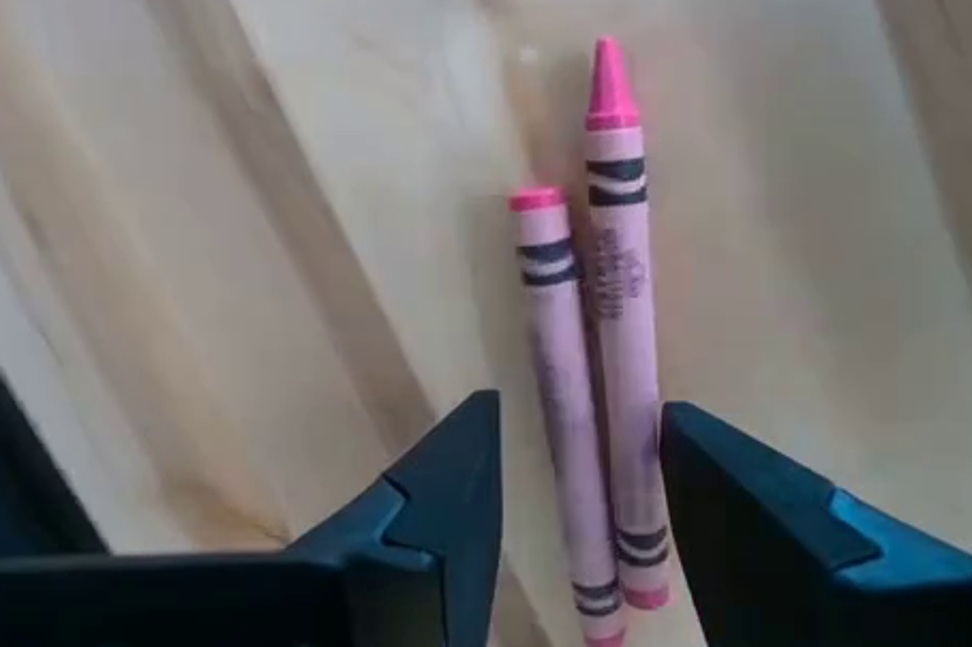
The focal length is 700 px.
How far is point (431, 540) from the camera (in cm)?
6.3
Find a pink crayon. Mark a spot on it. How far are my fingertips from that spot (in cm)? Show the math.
Where the fingertips would meet: at (601, 426), depth ≈ 10.9 cm
Pink crayon: at (617, 181), depth ≈ 10.1 cm
Ahead = object depth − fingertip depth = 10.1 − 10.9 = -0.8 cm
Right of the fingertips ≈ 0.2 cm
Down from the fingertips ≈ -3.7 cm
Straight-line distance = √(ahead² + right² + down²) = √((-0.8)² + 0.2² + (-3.7)²) = 3.8 cm
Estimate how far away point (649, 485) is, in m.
0.12
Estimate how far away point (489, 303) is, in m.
0.12
